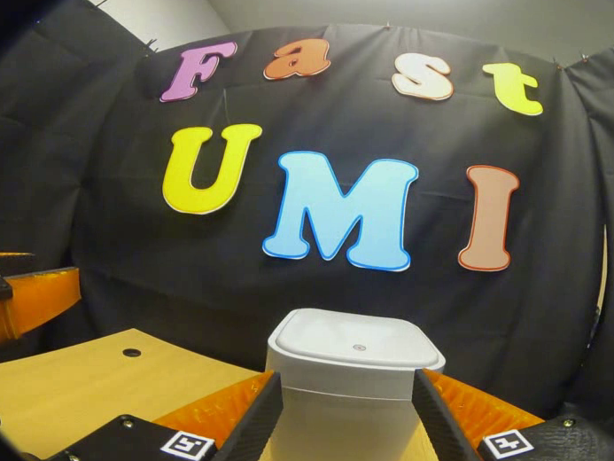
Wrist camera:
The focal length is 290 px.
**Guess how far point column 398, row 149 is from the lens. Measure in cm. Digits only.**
66.4

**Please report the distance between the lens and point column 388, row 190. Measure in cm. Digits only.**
64.2

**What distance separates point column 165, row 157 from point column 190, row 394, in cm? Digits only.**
76.0

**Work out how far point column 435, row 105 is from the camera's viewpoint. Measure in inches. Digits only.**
26.2

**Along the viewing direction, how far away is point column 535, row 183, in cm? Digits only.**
57.6

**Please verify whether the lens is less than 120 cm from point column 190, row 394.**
Yes

